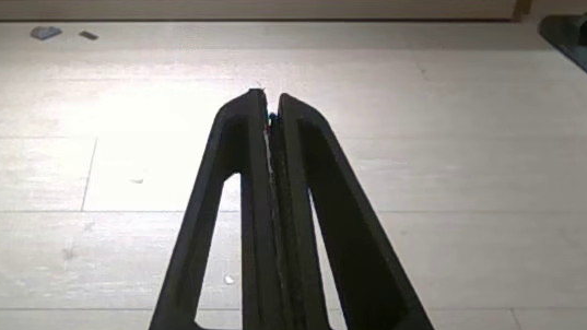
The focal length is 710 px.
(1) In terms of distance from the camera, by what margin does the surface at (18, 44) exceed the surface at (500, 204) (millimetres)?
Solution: Approximately 301 millimetres
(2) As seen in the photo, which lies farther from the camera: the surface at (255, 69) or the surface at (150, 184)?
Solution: The surface at (255, 69)
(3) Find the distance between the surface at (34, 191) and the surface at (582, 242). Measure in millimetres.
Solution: Approximately 849 millimetres
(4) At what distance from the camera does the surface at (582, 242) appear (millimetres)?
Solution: Approximately 1124 millimetres
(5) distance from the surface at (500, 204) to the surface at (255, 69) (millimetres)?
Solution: Approximately 555 millimetres
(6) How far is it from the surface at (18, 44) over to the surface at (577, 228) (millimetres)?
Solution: Approximately 1137 millimetres
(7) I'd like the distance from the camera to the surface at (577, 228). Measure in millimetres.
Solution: Approximately 1145 millimetres
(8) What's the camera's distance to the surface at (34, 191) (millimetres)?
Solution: Approximately 1113 millimetres
